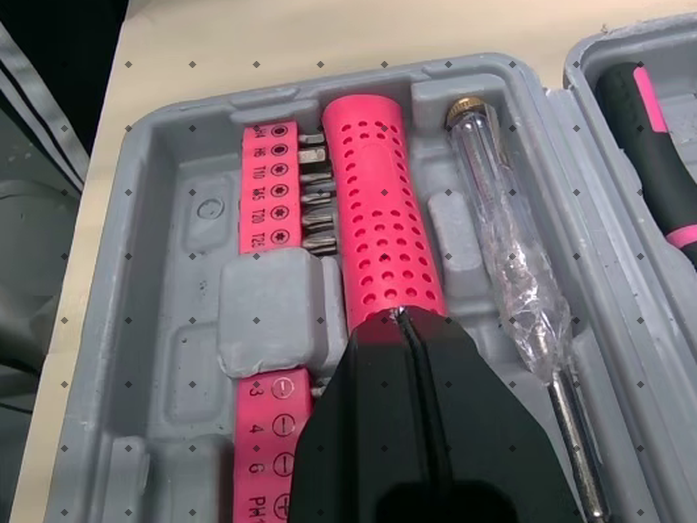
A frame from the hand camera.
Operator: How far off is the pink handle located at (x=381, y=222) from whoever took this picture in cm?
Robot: 12.5 cm
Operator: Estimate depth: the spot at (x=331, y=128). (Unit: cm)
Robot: 14.9 cm
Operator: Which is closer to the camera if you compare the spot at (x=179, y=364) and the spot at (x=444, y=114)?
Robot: the spot at (x=179, y=364)
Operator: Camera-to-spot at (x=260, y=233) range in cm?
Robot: 13.2 cm
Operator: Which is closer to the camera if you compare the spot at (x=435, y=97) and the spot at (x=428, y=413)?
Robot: the spot at (x=428, y=413)
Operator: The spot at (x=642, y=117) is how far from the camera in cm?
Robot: 13.4 cm
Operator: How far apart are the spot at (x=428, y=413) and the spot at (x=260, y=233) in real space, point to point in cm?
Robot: 7.9 cm
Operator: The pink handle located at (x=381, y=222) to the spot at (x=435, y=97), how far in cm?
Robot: 4.8 cm
